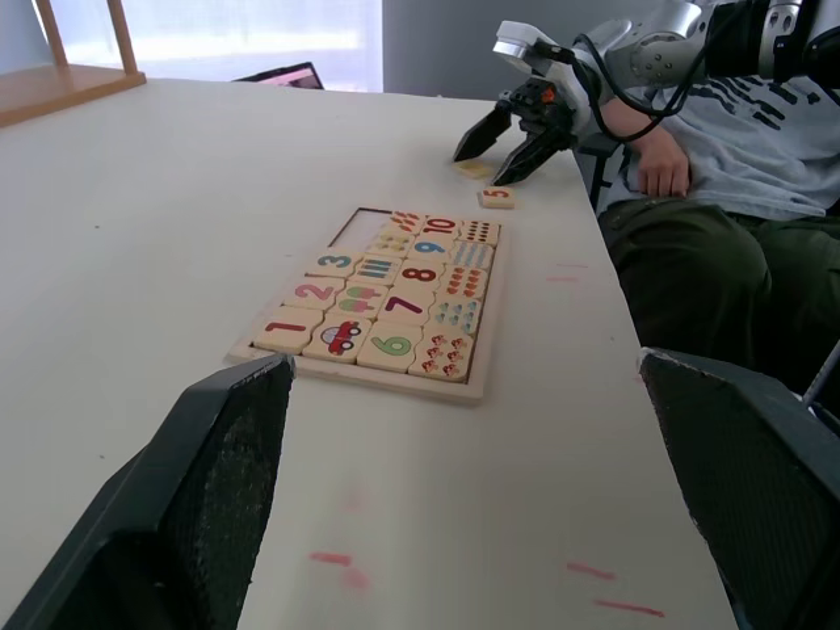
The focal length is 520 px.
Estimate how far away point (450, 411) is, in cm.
24.0
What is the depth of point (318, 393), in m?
0.247
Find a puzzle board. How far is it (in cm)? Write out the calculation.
Position in the image: (391, 307)
Endpoints: (291, 278), (497, 315)
Span in the image = √((497 - 291)² + (315 - 278)²) = 209 px
Actual span ≈ 12.9 cm
Depth = focal length × actual span / span in the image = 520 × 12.9 / 209 = 32.1 cm
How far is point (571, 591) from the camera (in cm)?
17.2
